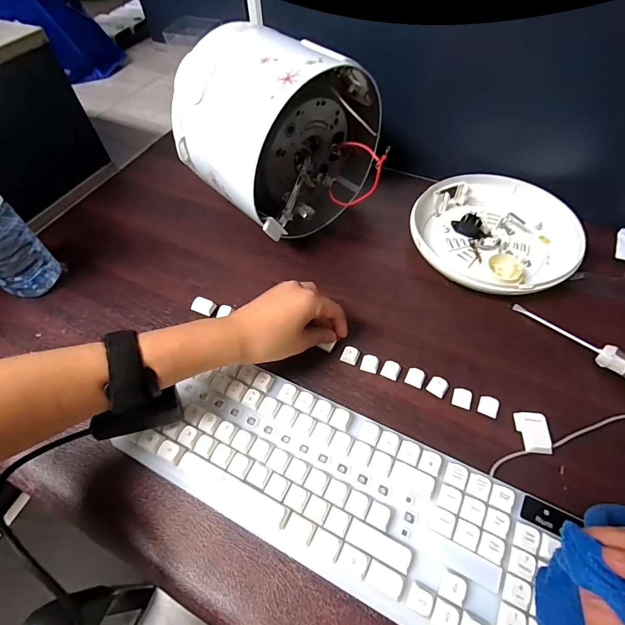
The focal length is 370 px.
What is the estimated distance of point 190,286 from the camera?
0.484m

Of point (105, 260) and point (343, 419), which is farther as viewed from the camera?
point (105, 260)

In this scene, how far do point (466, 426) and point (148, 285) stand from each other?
410 mm

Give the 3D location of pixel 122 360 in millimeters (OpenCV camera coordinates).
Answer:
(-137, 35, 270)

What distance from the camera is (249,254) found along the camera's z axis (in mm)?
510

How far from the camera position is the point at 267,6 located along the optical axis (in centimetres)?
53.4

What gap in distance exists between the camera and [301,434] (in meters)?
0.347

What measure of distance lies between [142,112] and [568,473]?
3.007 ft

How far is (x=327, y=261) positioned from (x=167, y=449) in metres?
0.289

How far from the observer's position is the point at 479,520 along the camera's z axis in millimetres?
299

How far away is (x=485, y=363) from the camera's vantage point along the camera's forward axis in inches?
15.85

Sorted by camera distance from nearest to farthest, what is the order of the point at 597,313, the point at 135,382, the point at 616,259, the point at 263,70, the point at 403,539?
the point at 135,382 → the point at 403,539 → the point at 263,70 → the point at 597,313 → the point at 616,259

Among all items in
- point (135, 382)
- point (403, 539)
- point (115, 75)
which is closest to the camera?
point (135, 382)

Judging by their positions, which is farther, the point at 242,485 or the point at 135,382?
the point at 242,485

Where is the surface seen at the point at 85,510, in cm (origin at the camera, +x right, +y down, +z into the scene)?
(-20.3, 17.7, 33.4)

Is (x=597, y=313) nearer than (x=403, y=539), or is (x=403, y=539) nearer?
(x=403, y=539)

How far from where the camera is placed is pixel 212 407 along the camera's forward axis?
36.7cm

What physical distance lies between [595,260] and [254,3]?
585mm

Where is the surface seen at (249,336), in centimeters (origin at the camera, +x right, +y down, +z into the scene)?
(-5.4, 2.0, 31.9)

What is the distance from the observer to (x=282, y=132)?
409mm

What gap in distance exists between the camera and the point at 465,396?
14.75 inches

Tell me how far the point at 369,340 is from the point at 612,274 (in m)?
0.327

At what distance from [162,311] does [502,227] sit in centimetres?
46.3
